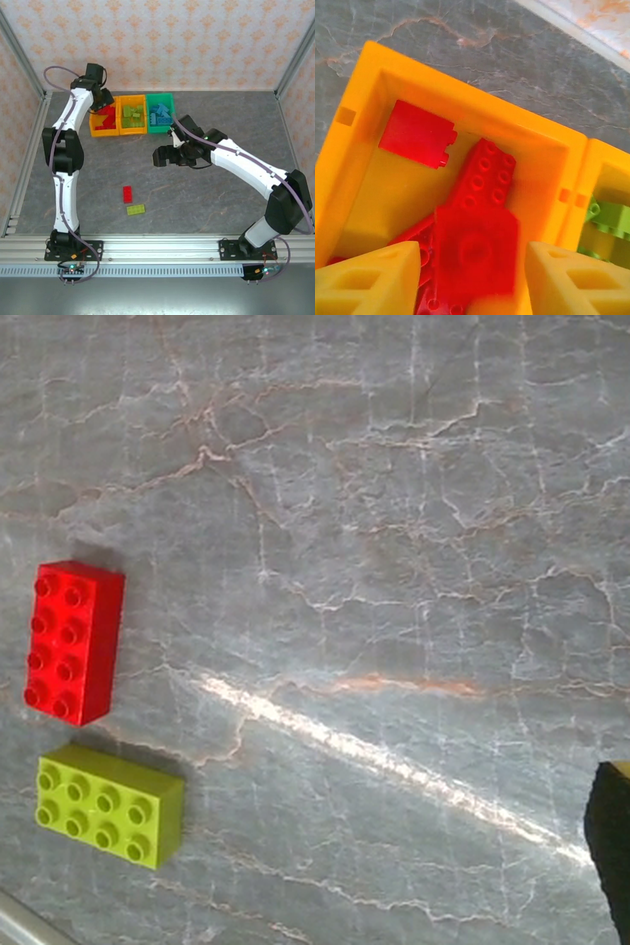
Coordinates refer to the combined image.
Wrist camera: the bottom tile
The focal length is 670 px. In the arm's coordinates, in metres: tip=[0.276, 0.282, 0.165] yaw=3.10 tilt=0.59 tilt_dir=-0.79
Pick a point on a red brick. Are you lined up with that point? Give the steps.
Red brick: at (74, 640)
Where the gripper would land: (478, 621)
Offset right in the image ≈ -0.155 m
Offset up in the image ≈ -0.016 m
Image right, in the arm's axes = (cos(yaw), sin(yaw)) = (cos(3.10), sin(3.10)) = (-0.999, 0.042)
Image up, in the arm's axes = (-sin(yaw), cos(yaw)) = (-0.042, -0.999)
Move = offset right * image right + offset up * image up = -0.155 * (-0.999, 0.042) + (-0.016) * (-0.042, -0.999) = (0.156, 0.009) m
New position = tip + move = (0.276, 0.282) + (0.156, 0.009) = (0.432, 0.291) m
Distance to move = sqrt(0.156^2 + 0.009^2) = 0.156 m
Lined up (within 0.02 m)? 0.156 >= 0.02, so no
